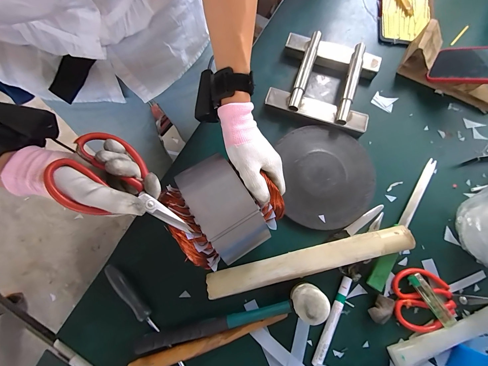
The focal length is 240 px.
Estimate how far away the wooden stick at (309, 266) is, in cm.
40.0
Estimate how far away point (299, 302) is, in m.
0.333
